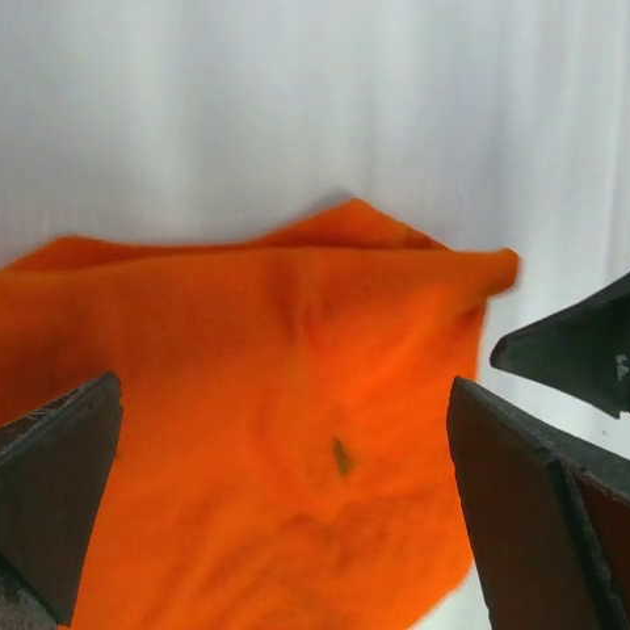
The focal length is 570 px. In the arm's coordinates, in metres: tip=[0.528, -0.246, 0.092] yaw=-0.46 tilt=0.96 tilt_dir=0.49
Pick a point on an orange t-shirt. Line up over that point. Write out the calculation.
Orange t-shirt: at (246, 341)
Going straight down, the gripper lands at: (178, 350)
Error right in the picture ≈ 0.028 m
Error up in the picture ≈ 0.000 m
Picture right, in the arm's axes = (cos(yaw), sin(yaw)) = (cos(-0.46), sin(-0.46)) = (0.896, -0.444)
Picture up, in the arm's axes = (-sin(yaw), cos(yaw)) = (0.444, 0.896)
Move = error right · picture right + error up · picture up = 0.028 · (0.896, -0.444) + 0.000 · (0.444, 0.896) = (0.025, -0.012) m
Target = tip + move = (0.528, -0.246) + (0.025, -0.012) = (0.553, -0.258) m
Length of the move = √(0.025² + (-0.012)²) = 0.028 m
Lined up before the move (within 0.02 m)? 0.028 ≥ 0.02, so no
